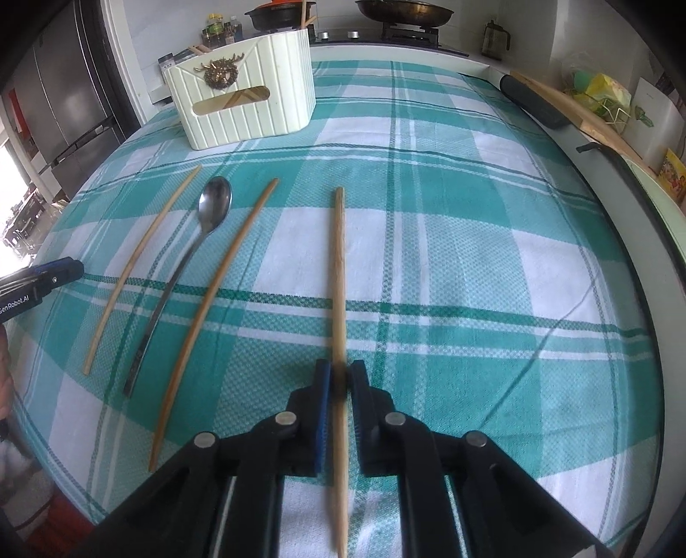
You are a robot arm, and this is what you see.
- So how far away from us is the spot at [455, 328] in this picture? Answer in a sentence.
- Looking through the camera, the spot at [455, 328] is about 13.6 cm away.
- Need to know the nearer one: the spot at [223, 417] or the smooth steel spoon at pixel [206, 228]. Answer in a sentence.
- Between the spot at [223, 417] and the smooth steel spoon at pixel [206, 228], the one more in the foreground is the spot at [223, 417].
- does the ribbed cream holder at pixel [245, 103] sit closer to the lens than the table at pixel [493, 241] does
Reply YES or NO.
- NO
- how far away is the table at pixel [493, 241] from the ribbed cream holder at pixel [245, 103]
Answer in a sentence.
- From the ribbed cream holder at pixel [245, 103] to the table at pixel [493, 241] it is 28.0 cm.
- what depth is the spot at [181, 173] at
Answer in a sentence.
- From where the picture was taken, the spot at [181, 173] is about 24.3 cm away.
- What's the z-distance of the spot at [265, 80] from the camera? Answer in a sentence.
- The camera sees the spot at [265, 80] at a depth of 19.5 cm.
